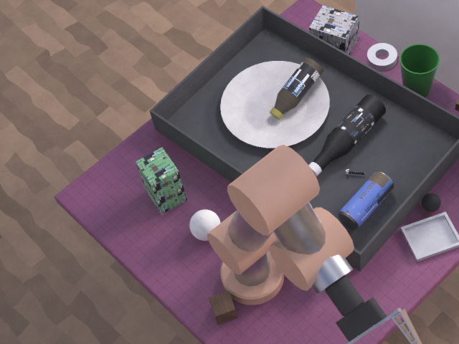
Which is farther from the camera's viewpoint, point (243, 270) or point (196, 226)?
point (196, 226)

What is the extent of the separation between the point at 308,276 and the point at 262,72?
30.41 inches

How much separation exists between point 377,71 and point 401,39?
1.569 feet

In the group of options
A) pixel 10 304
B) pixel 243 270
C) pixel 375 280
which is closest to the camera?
pixel 243 270

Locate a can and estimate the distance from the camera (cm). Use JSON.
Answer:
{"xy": [366, 200], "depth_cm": 185.9}

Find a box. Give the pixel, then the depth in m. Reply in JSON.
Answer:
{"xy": [161, 180], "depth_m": 1.868}

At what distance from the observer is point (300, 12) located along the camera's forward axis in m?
2.242

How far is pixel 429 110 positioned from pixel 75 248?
136.2 cm

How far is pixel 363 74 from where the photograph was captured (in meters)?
2.059

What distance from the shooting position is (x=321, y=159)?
6.352ft

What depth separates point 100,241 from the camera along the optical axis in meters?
1.946

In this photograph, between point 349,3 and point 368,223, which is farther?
point 349,3

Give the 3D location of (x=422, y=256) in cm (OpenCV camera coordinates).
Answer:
(39.6, 17.5, 182.2)

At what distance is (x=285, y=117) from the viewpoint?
6.754 feet

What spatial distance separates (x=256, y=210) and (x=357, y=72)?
0.823 m

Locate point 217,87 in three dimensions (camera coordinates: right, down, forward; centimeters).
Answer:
(-2.9, -20.3, 213.6)

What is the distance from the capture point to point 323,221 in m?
1.501

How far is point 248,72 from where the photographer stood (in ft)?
6.977

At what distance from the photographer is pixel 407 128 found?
79.08 inches
